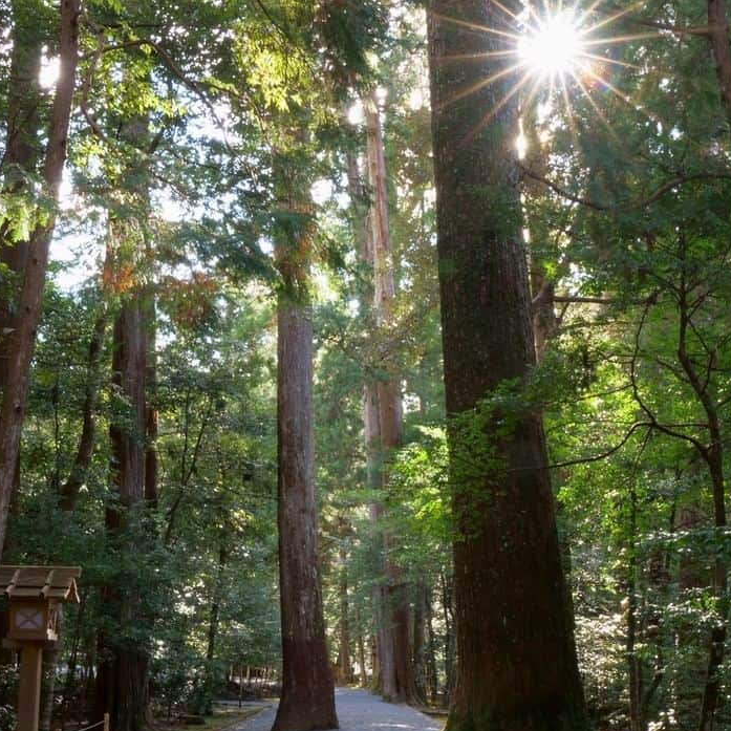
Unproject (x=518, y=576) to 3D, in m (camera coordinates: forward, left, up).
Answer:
(8.18, -1.34, -1.84)

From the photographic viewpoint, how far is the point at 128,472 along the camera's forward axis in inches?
543

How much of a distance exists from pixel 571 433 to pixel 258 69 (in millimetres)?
5299

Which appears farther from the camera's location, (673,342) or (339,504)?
(339,504)

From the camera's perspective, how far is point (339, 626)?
43642mm

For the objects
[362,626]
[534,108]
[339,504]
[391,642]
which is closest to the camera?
[534,108]

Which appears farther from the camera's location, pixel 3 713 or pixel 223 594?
pixel 223 594

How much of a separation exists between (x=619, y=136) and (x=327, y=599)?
1302 inches

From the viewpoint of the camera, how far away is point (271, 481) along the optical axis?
21039 millimetres

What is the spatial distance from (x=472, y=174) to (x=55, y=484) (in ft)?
22.5

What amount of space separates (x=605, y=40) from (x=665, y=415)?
3.89 metres

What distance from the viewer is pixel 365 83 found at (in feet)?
24.6

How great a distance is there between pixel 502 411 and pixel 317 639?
7137 mm

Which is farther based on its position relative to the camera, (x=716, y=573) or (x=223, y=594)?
(x=223, y=594)

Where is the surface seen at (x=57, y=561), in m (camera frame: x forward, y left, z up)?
(10.47, 3.49, -2.21)

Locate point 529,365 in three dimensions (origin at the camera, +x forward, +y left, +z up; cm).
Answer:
(865, -153, 0)

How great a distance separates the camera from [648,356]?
25.4 ft

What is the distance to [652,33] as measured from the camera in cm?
949

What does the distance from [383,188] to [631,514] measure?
12537 millimetres

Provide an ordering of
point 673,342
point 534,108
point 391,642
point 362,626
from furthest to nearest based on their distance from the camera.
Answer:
point 362,626
point 391,642
point 534,108
point 673,342

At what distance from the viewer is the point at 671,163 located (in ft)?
25.3

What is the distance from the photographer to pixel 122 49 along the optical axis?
7101mm

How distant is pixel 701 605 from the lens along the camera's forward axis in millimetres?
7516
